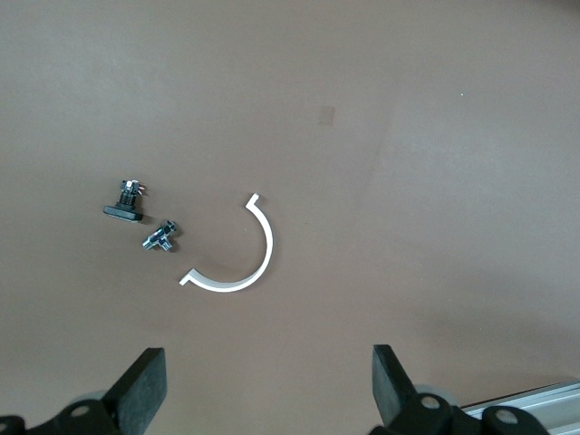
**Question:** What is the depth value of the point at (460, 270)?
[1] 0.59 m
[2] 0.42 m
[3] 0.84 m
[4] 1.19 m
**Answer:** [1] 0.59 m

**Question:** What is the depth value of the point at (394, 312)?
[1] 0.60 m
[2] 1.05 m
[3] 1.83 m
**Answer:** [1] 0.60 m

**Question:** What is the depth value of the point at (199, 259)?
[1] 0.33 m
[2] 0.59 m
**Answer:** [2] 0.59 m

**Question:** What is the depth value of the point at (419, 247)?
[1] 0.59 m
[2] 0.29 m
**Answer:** [1] 0.59 m

